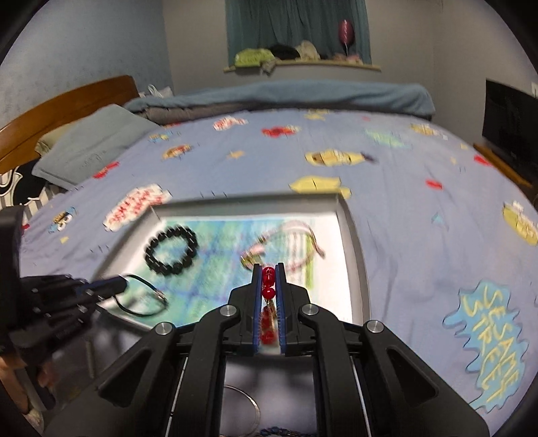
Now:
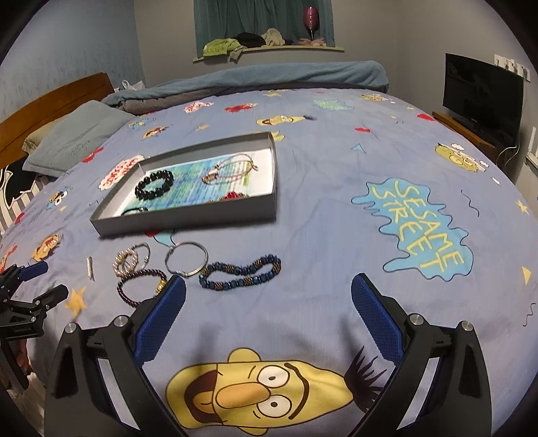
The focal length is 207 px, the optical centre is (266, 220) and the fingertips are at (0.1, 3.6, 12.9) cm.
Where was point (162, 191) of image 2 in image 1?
[182, 267]
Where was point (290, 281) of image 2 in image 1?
out of view
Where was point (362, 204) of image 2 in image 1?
[453, 327]
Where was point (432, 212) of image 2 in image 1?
[508, 326]
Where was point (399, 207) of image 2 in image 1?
[486, 328]
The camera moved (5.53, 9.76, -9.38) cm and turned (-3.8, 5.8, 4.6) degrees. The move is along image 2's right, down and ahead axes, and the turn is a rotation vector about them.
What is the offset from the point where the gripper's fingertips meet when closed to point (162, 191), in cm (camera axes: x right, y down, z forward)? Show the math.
Same point in image 1: (182, 267)
Lens distortion: too large to triangulate
Depth by eye: about 31.0 cm
Right of the camera: about -17.1 cm
Down from the camera: about -4.7 cm
From the fingertips = (right, down, depth) - fingertips = (-17.1, -4.7, 31.0) - (0.1, 3.6, 12.9) = (-17.2, -8.3, 18.1) cm
Is that point where the fingertips would close? no
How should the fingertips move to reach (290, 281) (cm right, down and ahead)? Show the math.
Same point in image 1: out of view, so can't triangulate
Depth by eye: about 17.0 cm
Right of the camera: about 2.0 cm
Down from the camera: about 5.2 cm
From the fingertips = (right, down, depth) - fingertips = (2.0, 5.2, 17.0) - (0.1, 3.6, 12.9) = (1.9, 1.6, 4.1) cm
Is that point where the fingertips would close? no
